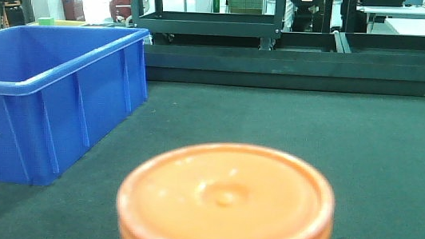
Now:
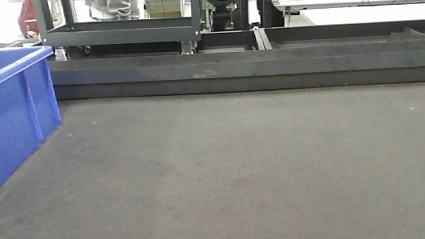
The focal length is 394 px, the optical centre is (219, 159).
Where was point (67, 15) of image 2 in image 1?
[157, 3]
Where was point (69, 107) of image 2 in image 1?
[154, 87]
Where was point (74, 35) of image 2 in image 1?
[162, 23]
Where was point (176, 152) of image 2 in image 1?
[246, 138]
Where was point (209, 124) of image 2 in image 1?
[280, 117]
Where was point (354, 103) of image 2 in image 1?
out of view
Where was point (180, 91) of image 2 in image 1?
[255, 84]
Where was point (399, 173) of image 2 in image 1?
out of view
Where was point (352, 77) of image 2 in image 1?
out of view
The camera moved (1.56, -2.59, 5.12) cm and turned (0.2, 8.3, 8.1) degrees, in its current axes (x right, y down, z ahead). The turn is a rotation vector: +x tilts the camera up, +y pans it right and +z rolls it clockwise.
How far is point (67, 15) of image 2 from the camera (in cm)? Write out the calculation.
Same point in image 1: (157, 3)
Lens distortion: small
Corrected for the turn = (157, 3) rotated by (-0.2, -8.3, -8.1) degrees = (75, 13)
Disparity in x = 75 - 67 = 8 px, too small to triangulate
Depth ≈ 188.8 cm
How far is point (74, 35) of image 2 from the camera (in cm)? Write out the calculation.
Same point in image 1: (162, 23)
Lens distortion: small
Corrected for the turn = (162, 23) rotated by (-0.2, -8.3, -8.1) degrees = (83, 34)
Disparity in x = 83 - 74 = 9 px, too small to triangulate
Depth ≈ 165.4 cm
